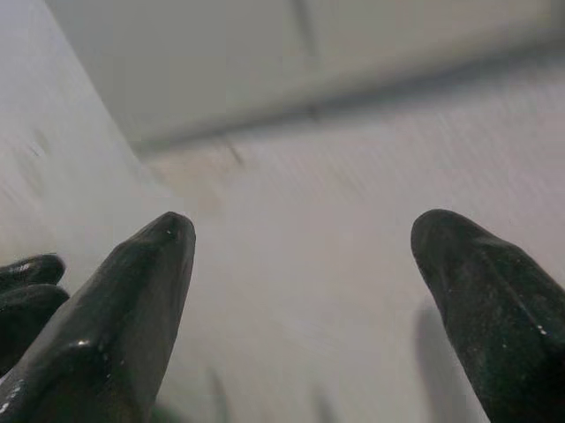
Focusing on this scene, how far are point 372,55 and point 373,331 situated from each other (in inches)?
5.20

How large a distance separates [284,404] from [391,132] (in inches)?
11.03

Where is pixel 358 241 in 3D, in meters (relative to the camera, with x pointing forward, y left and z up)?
(0.156, -0.033, -0.015)

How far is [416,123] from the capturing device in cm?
11.3

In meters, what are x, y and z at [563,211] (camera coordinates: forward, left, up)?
(0.101, -0.080, -0.001)

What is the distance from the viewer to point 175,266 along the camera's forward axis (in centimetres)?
8.0

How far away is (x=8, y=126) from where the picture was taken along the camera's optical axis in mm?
369

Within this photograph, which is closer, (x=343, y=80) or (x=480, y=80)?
(x=480, y=80)

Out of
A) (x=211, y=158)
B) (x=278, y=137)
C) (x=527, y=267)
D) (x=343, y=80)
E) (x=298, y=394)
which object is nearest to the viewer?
(x=527, y=267)

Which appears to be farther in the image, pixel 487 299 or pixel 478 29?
pixel 478 29

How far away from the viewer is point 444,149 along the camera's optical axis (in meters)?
0.11

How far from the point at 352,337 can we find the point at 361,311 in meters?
0.03

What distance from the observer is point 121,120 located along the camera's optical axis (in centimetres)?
22.0

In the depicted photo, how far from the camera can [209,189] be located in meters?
0.20

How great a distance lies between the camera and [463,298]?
0.08 m

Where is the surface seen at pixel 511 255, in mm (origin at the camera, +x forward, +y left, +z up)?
(70, -45, -9)

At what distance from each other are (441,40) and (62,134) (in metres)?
0.30

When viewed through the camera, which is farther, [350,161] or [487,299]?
[350,161]

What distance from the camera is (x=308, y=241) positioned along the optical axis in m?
0.18

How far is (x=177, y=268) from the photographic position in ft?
0.27

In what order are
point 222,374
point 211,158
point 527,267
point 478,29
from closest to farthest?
1. point 527,267
2. point 478,29
3. point 211,158
4. point 222,374

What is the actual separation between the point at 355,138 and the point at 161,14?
0.319 feet
